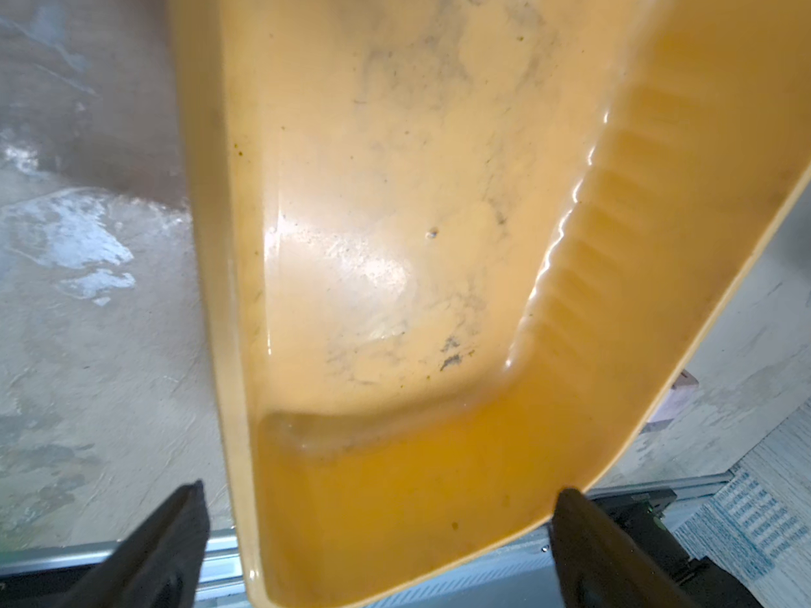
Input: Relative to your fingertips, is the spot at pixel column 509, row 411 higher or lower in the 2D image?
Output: Higher.
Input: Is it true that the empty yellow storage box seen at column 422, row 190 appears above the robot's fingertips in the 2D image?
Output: Yes.
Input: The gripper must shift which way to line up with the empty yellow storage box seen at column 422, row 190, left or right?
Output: Right.
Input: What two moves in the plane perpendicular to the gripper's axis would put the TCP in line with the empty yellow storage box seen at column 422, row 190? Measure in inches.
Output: 0.5 in to the right, 1.6 in up.
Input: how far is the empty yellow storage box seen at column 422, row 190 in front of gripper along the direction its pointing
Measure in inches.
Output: 3.3 in.
